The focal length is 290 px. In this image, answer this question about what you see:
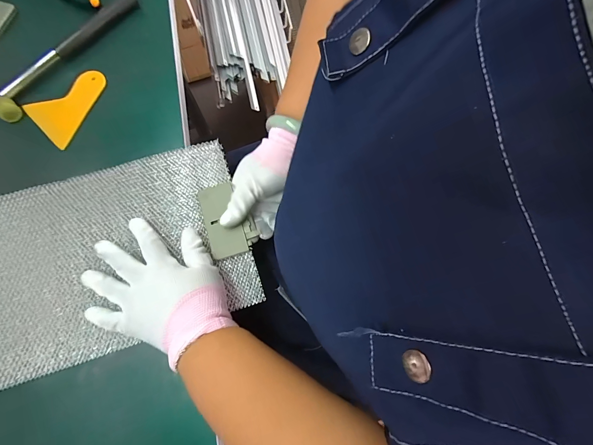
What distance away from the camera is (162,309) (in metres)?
0.276

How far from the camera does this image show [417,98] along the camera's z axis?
145 millimetres

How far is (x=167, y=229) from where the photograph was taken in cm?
33.4

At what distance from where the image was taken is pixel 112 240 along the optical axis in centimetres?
32.9

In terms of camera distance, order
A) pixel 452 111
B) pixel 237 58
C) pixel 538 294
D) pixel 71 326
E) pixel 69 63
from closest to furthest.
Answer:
1. pixel 538 294
2. pixel 452 111
3. pixel 71 326
4. pixel 69 63
5. pixel 237 58

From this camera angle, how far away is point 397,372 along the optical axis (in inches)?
5.73

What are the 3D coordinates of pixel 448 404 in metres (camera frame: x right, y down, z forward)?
(0.066, 0.079, 0.127)

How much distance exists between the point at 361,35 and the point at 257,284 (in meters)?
0.248

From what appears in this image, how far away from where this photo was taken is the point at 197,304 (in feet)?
0.853

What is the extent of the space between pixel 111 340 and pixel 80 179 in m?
0.187

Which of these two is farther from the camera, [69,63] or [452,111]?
[69,63]

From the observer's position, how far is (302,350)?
36.5 centimetres

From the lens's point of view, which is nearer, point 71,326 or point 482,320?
point 482,320

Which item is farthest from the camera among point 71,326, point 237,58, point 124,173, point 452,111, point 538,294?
point 237,58

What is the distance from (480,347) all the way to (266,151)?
0.266 m

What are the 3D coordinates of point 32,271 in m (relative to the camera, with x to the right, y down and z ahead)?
(-0.289, 0.053, 0.320)

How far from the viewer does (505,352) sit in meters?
0.112

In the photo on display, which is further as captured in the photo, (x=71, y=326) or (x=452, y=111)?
(x=71, y=326)

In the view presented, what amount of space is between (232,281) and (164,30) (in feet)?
1.297

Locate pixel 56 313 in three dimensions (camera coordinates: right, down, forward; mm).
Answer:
(-255, 96, 310)

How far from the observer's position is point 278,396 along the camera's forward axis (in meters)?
0.222

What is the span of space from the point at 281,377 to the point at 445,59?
0.775 feet
